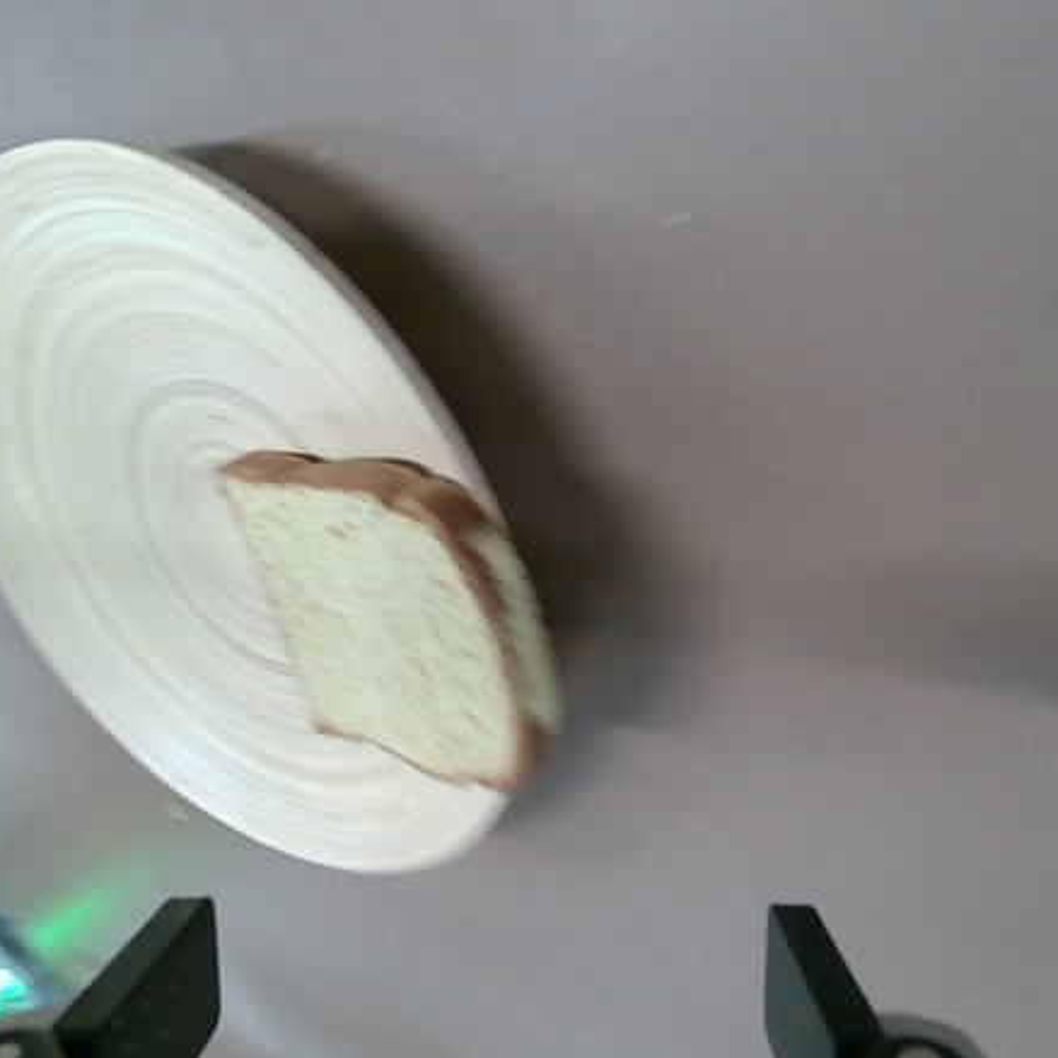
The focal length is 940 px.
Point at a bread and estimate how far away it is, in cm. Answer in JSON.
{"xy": [402, 593], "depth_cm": 26.4}
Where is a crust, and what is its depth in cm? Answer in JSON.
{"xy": [402, 484], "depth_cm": 25.1}
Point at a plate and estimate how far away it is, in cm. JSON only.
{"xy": [129, 327], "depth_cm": 32.1}
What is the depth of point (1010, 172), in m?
0.198
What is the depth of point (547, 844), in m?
0.372
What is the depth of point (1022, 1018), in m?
0.300
